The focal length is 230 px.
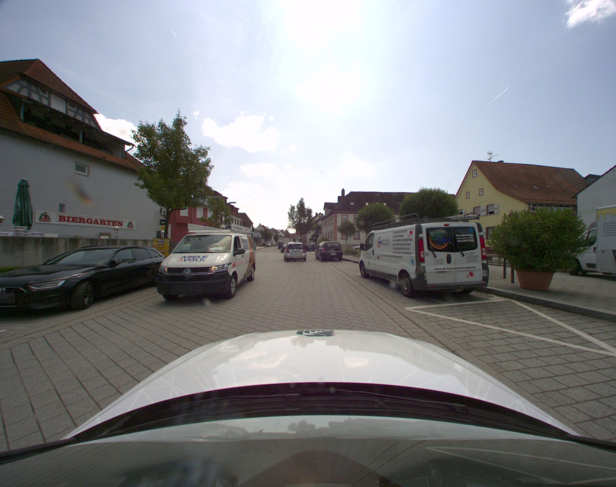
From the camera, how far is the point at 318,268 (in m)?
13.6

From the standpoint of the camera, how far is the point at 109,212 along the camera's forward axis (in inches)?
705

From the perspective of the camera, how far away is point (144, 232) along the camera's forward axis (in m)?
20.7

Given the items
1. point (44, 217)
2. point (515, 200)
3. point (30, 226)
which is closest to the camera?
point (30, 226)

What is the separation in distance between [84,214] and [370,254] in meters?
20.0

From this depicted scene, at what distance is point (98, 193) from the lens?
1713 centimetres

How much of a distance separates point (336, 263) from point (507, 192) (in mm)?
24932

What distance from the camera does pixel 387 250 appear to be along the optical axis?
23.8 ft

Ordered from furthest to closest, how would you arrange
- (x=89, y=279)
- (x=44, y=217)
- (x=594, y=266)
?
(x=44, y=217) > (x=594, y=266) > (x=89, y=279)

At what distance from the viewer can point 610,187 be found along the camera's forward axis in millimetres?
19620

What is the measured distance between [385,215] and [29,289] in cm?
1821

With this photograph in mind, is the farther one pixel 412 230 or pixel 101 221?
pixel 101 221

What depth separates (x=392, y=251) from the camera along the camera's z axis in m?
6.89

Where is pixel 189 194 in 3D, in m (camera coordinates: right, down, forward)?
(-5.39, -2.08, 10.11)

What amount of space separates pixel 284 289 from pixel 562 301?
674 centimetres

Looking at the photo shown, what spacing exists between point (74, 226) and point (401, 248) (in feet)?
68.9

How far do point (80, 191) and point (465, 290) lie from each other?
2307 centimetres

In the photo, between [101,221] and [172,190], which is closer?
[172,190]

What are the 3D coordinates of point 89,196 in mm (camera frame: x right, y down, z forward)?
(-16039, -3223, 16613)

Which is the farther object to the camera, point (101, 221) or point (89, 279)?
point (101, 221)

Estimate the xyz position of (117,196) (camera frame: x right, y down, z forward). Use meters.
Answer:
(-15.55, -3.57, 18.39)

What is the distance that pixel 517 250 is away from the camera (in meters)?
6.44

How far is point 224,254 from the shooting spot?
6.84m
